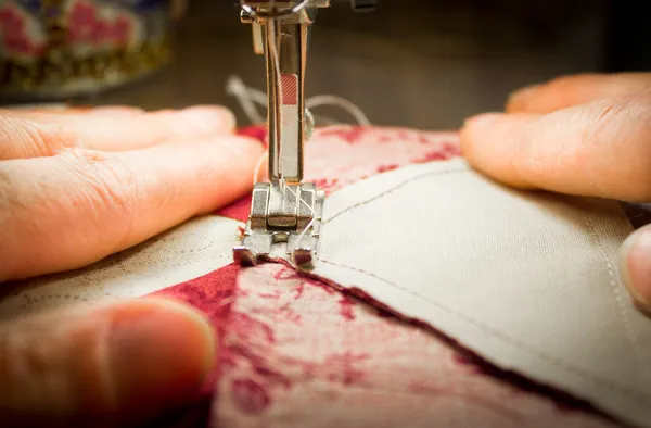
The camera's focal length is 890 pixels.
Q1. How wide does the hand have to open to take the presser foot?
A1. 1.5 cm.

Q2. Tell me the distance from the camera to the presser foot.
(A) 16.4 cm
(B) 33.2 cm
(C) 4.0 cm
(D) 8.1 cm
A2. (A) 16.4 cm

